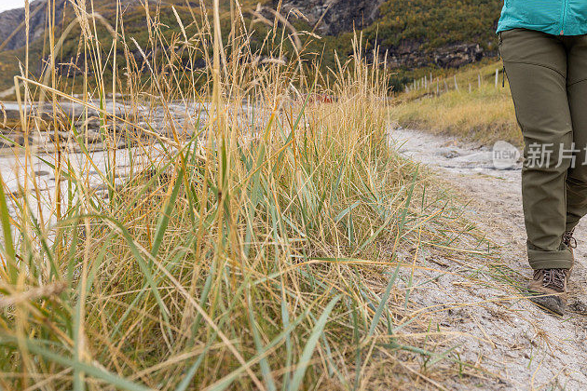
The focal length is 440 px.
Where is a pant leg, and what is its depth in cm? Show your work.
Location: (540, 135)
Edge pixels: (533, 31), (552, 267)
Size in the image = sqrt((552 - 533)^2 + (267 - 31)^2) = 237 px
Real size ≈ 78.3 cm
Distance from the camera = focal length * real size / size in the image = 440 * 78.3 / 237 = 145.4 cm
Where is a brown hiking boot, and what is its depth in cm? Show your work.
Location: (550, 289)
Edge pixels: (547, 268), (552, 312)
Size in the image = sqrt((552 - 547)^2 + (312 - 268)^2) = 44 px
Real size ≈ 14.2 cm
Distance from the camera = focal length * real size / size in the image = 440 * 14.2 / 44 = 142.0 cm
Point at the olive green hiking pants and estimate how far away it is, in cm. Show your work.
Location: (564, 126)
Edge pixels: (551, 267), (571, 36)
Size in the image = sqrt((571 - 551)^2 + (267 - 36)^2) = 232 px
Real size ≈ 76.8 cm
Distance from the camera = focal length * real size / size in the image = 440 * 76.8 / 232 = 145.7 cm
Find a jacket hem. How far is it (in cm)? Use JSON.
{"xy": [569, 32], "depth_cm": 141.7}
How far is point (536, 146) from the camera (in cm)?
144.8
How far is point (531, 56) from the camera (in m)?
1.455
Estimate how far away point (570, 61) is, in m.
1.496
